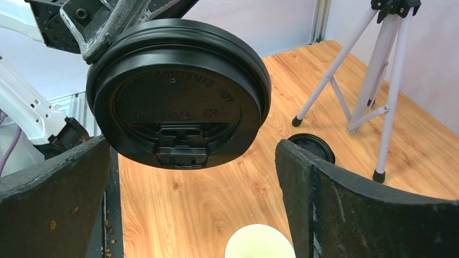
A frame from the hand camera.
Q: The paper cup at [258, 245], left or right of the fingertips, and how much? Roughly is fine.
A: 0.08 metres to the right
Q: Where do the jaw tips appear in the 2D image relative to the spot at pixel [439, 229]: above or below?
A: above
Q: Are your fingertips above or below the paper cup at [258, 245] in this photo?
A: above
